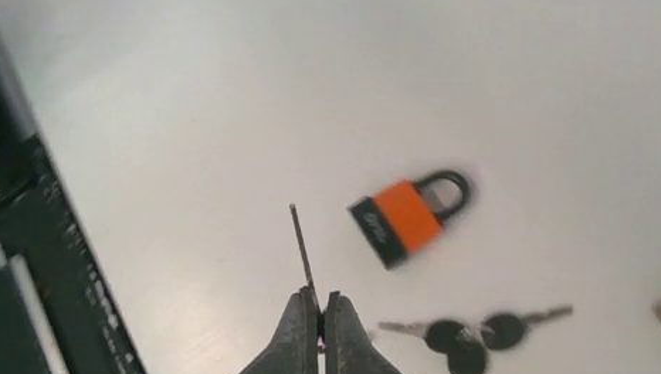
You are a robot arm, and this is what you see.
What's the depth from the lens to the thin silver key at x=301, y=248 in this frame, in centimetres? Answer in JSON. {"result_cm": 40.5}
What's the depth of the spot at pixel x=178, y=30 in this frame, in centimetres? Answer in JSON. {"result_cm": 49.2}
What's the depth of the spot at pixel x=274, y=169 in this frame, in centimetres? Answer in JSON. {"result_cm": 43.0}
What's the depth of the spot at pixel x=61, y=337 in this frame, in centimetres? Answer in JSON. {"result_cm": 42.6}
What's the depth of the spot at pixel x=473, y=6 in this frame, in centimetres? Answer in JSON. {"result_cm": 43.2}
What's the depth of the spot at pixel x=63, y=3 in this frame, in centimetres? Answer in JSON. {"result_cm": 53.5}
